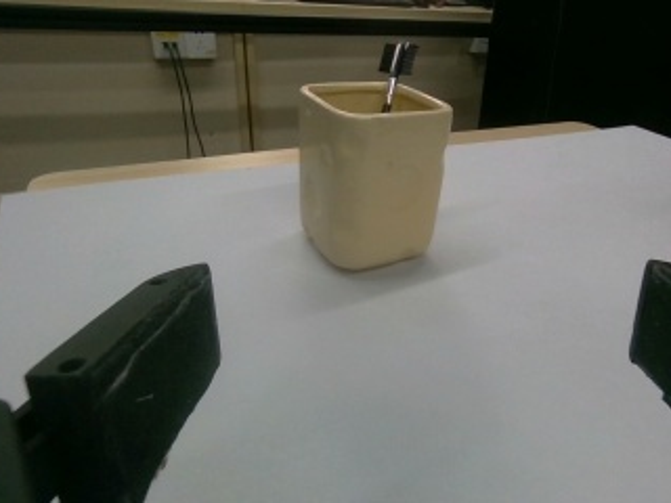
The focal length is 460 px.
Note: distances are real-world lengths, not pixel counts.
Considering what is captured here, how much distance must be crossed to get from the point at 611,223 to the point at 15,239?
1.557ft

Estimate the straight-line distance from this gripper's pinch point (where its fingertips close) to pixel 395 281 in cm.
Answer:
19.5

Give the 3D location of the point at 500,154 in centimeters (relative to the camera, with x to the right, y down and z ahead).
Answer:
(19.9, -11.8, 53.3)

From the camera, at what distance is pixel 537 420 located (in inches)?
8.26

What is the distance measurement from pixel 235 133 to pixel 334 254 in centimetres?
133.3

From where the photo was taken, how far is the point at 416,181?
0.286 metres

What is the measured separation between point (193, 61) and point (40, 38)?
0.362 m

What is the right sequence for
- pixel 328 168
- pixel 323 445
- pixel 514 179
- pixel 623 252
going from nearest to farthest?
pixel 323 445
pixel 328 168
pixel 623 252
pixel 514 179

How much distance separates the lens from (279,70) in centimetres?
151.1

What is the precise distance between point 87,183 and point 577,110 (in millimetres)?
1384

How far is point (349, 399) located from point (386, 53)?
243 millimetres

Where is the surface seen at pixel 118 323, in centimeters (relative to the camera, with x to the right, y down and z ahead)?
(-3.3, 1.1, 7.2)

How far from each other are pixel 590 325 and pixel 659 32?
1.176 metres

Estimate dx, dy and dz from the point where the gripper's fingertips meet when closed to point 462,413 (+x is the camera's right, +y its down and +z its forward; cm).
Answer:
(4.0, 7.1, 10.1)

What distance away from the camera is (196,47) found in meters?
1.344

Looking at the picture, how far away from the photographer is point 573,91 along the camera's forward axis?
135.9cm

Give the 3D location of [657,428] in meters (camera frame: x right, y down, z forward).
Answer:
(0.156, 0.086, 0.205)

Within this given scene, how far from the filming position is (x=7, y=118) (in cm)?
124.0

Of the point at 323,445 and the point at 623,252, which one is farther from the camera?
the point at 623,252

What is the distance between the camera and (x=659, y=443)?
0.198 meters

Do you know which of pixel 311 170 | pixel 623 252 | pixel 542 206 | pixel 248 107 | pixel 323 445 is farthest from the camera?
pixel 248 107

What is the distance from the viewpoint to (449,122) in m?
0.278

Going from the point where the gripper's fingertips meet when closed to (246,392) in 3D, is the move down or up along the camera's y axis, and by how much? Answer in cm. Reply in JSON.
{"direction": "down", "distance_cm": 6.1}

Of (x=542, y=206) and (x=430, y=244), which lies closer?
(x=430, y=244)

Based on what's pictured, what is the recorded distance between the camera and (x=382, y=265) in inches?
12.50

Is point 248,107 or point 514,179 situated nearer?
point 514,179

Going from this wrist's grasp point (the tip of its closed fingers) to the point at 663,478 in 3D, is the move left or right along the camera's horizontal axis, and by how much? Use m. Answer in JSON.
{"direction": "right", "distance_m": 0.121}
